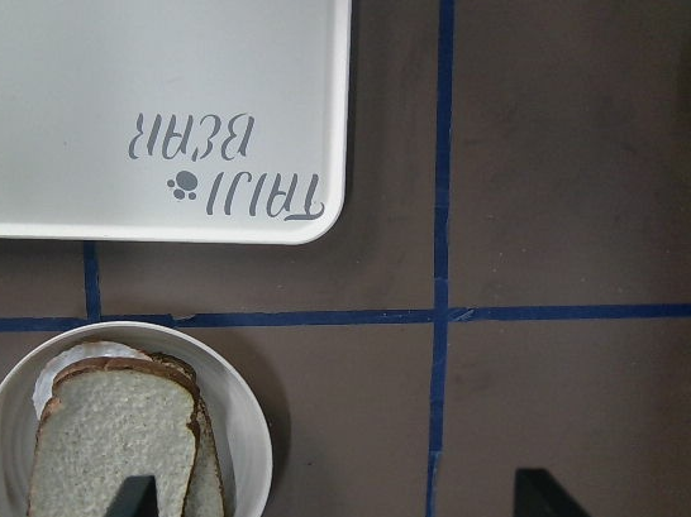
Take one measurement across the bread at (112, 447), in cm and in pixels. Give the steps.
Real span ≈ 10.5 cm
Edges: (37, 437), (195, 460)
Apparent span = √((195 - 37)² + (460 - 437)²) = 160 px
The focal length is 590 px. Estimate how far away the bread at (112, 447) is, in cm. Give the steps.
Depth = focal length × real span / apparent span = 590 × 10.5 / 160 = 38.7 cm
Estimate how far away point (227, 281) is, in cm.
43.1
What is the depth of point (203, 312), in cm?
43.4
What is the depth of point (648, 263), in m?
0.44
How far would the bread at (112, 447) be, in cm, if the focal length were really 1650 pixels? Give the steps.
Depth = focal length × real span / apparent span = 1650 × 10.5 / 160 = 108.3 cm
